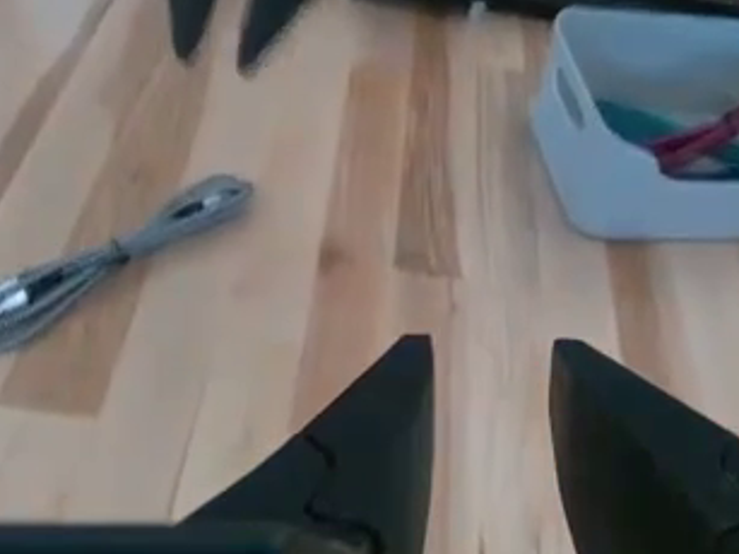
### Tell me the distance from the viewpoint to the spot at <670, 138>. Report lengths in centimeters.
51 cm.

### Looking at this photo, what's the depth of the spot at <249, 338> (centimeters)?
I'd estimate 41 cm.

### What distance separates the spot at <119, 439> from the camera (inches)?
About 14 in from the camera.

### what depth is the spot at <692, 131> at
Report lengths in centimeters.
Its depth is about 51 cm.

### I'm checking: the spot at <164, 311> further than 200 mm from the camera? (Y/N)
Y

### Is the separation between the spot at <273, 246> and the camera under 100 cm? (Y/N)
Y

